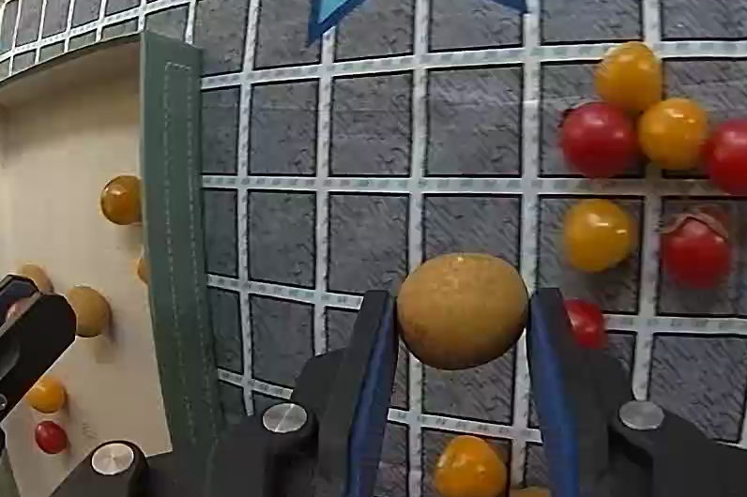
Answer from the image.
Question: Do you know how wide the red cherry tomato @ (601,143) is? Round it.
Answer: 0.02 meters

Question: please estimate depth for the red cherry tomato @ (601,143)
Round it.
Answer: 0.16 meters

